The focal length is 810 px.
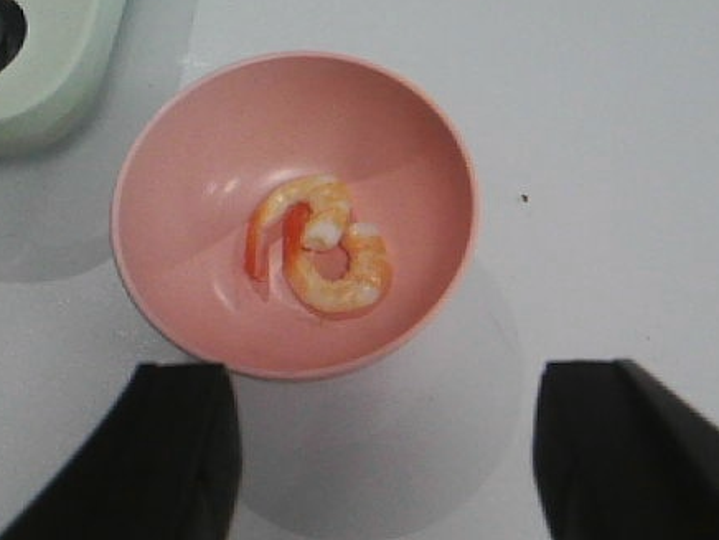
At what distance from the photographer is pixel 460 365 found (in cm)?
33.2

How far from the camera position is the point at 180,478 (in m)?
0.091

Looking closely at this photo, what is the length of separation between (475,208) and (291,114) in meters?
0.095

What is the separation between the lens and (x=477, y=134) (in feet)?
1.233

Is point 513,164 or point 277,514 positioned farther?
point 513,164

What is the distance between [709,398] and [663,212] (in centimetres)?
8.3

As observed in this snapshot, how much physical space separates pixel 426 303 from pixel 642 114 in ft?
0.528

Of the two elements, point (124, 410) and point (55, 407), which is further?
point (55, 407)

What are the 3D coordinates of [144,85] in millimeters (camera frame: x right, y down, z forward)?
(-104, -89, 389)

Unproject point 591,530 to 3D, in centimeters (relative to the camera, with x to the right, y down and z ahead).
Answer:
(2.5, 2.8, 9.2)

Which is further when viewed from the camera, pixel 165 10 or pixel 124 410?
pixel 165 10

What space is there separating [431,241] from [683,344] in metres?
0.112

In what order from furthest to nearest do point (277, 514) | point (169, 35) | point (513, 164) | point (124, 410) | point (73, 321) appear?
1. point (169, 35)
2. point (513, 164)
3. point (73, 321)
4. point (277, 514)
5. point (124, 410)

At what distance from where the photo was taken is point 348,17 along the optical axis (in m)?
0.405

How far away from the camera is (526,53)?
39.5 cm

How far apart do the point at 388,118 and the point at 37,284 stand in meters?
0.165

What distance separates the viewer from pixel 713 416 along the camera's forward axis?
323 millimetres

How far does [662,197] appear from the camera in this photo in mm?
362

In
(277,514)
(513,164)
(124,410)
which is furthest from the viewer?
(513,164)

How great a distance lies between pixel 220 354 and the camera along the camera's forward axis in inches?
11.49

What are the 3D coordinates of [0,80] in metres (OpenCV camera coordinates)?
(-0.142, -0.075, 0.321)

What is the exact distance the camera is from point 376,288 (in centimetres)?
33.2

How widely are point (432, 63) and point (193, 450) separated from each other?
32.7 centimetres
